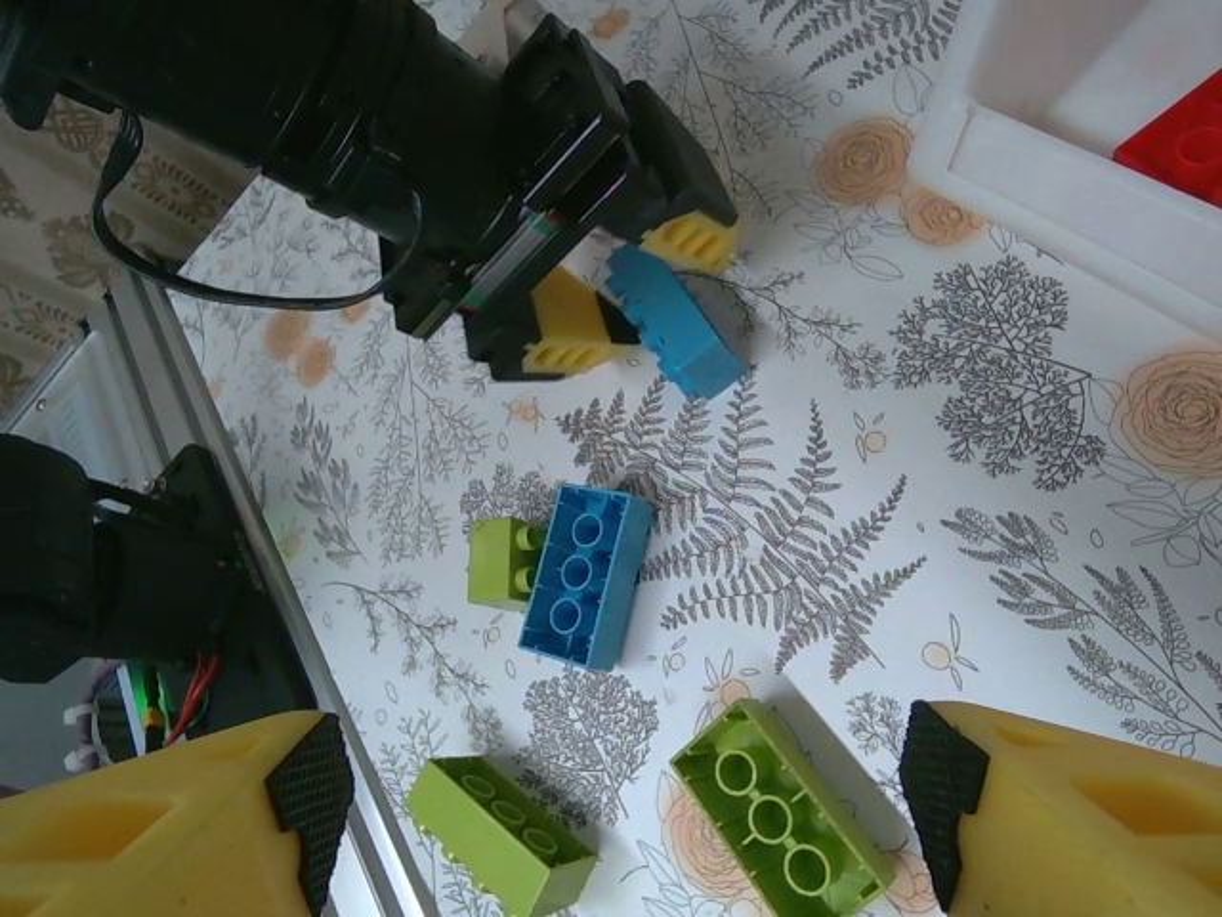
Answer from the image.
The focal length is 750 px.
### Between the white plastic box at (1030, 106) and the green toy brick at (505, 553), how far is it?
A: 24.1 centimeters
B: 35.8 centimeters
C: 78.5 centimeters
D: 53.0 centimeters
A

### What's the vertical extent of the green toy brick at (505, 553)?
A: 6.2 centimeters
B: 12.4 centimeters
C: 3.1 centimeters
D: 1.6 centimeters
C

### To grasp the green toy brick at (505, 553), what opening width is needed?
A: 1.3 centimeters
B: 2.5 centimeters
B

